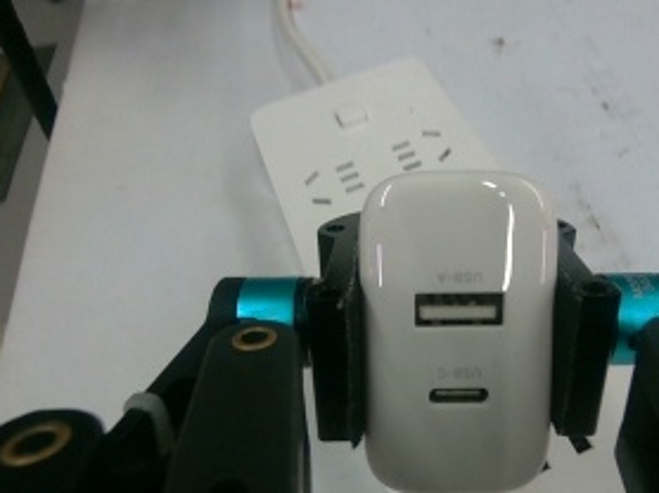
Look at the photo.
Suppose we store range-from-camera for the white charger @ <458, 228> and the power strip @ <373, 126>. Which gets the maximum of the two ranges, the power strip @ <373, 126> or the white charger @ <458, 228>? Answer: the power strip
Would turning the camera to the right make the white charger @ <458, 228> drift toward the edge of the frame? Answer: no
Moving at the same steady speed straight from the camera, which could the gripper reach last, the white charger @ <458, 228> or the power strip @ <373, 126>? Answer: the power strip
